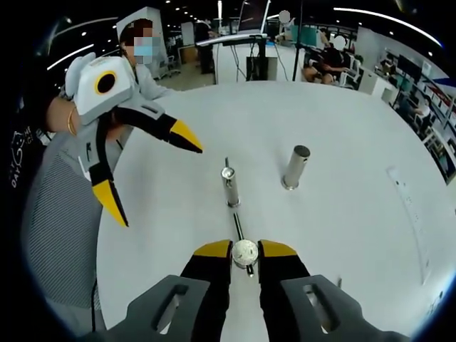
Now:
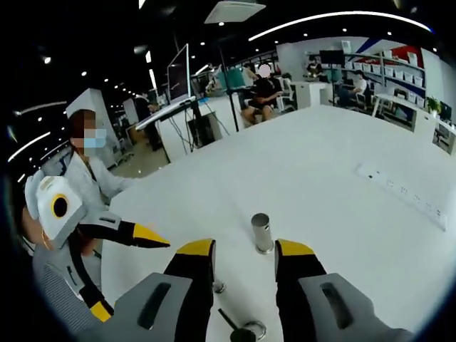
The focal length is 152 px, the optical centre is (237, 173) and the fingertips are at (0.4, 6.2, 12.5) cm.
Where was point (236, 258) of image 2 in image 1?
[260, 183]
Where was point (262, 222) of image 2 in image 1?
[303, 153]
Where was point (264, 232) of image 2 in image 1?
[300, 165]
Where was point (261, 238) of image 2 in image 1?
[292, 170]
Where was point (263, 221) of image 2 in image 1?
[305, 153]
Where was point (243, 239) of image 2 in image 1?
[271, 168]
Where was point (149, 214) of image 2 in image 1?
[190, 120]
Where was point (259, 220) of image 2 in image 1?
[302, 151]
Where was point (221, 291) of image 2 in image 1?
[235, 206]
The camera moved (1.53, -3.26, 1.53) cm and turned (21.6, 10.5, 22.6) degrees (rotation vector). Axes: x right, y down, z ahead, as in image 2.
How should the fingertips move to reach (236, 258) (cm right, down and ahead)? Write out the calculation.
In image 1: (260, 183)
Lens distortion: too large to triangulate
Depth: about 18.0 cm
Right of the camera: about -0.1 cm
Down from the camera: about 11.4 cm
Offset = (right, down, depth) - fingertips = (-0.1, 11.4, 18.0) - (0.4, 6.2, 12.5) = (-0.5, 5.2, 5.5) cm
Between the fingers? no
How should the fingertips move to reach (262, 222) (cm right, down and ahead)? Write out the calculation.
In image 1: (303, 153)
Lens distortion: too large to triangulate
Depth: about 14.9 cm
Right of the camera: about 2.6 cm
Down from the camera: about 5.0 cm
Offset = (right, down, depth) - fingertips = (2.6, 5.0, 14.9) - (0.4, 6.2, 12.5) = (2.2, -1.2, 2.4) cm
Between the fingers? no
